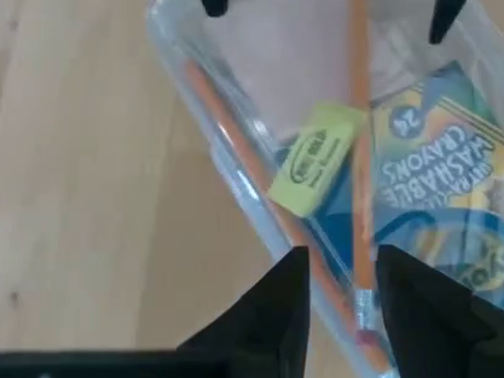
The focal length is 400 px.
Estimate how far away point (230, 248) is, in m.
0.198
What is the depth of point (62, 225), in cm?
20.1
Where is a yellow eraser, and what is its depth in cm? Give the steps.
Pixel: (329, 132)
Edges: (288, 209), (342, 106)
Size in pixels = √((342 - 288)² + (209 - 106)²) = 116 px
Real size ≈ 5.4 cm
Depth = focal length · real size / size in pixels = 400 · 5.4 / 116 = 18.6 cm
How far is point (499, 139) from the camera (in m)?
0.199
